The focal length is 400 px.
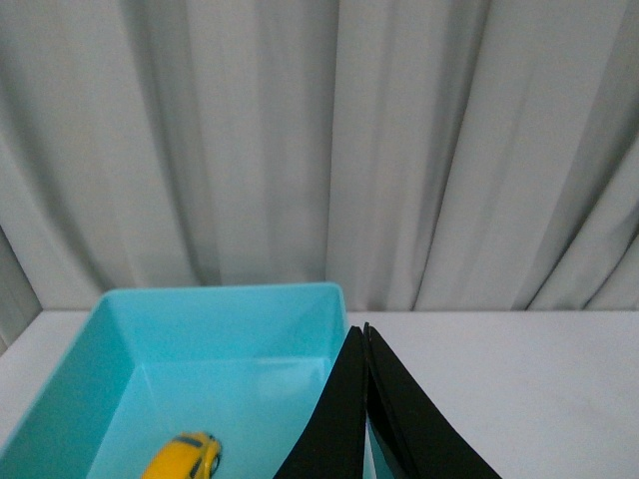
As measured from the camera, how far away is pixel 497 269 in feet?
1.56

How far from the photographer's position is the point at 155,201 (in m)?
0.41

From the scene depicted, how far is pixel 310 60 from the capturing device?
352 millimetres

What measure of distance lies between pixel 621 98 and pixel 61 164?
558 mm

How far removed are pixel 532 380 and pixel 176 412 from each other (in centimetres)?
38.4

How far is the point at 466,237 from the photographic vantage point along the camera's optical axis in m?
0.44

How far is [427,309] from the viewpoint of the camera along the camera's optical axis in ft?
1.73

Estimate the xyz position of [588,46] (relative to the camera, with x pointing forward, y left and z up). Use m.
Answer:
(0.333, -0.228, 0.168)

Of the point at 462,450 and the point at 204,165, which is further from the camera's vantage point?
the point at 204,165

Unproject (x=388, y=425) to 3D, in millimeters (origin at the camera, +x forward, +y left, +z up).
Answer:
(71, -12, -32)

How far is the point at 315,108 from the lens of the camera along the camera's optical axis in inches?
14.79

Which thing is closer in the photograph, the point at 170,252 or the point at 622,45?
the point at 622,45

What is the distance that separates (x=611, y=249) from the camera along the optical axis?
465 millimetres

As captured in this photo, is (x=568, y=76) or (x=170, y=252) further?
(x=170, y=252)

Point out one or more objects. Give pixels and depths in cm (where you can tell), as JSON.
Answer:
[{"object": "yellow beetle toy", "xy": [185, 460], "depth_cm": 31.2}, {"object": "turquoise bin", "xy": [225, 310]}]

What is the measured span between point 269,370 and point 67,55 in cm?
36.0

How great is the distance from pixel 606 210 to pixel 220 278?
443 millimetres

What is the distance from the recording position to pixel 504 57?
33.7cm
